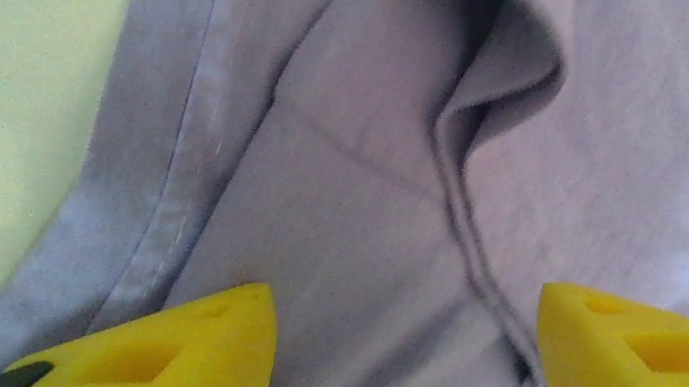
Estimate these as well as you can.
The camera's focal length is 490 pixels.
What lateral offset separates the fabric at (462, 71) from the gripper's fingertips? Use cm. 1.4 centimetres right.
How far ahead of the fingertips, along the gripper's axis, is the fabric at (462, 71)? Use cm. ~4.3 centimetres.
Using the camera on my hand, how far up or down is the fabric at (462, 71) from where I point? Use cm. 3.2 centimetres up.
